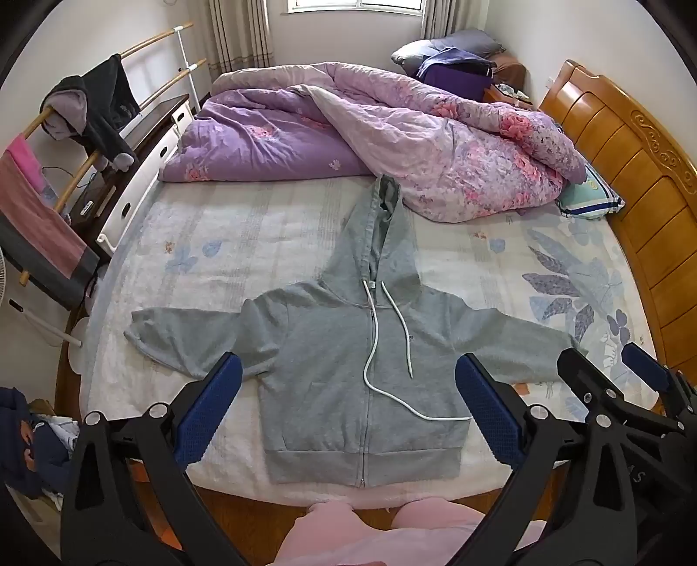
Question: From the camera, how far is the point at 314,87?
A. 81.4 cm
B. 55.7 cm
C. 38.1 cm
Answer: A

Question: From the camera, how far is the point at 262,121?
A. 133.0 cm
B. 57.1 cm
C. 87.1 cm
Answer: C

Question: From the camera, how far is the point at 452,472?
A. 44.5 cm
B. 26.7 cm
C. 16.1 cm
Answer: A

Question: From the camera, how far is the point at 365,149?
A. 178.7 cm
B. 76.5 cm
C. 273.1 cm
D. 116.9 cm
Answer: B

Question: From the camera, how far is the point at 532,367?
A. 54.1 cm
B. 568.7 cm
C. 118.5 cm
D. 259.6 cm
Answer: A

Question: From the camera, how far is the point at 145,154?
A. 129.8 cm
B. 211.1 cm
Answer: A

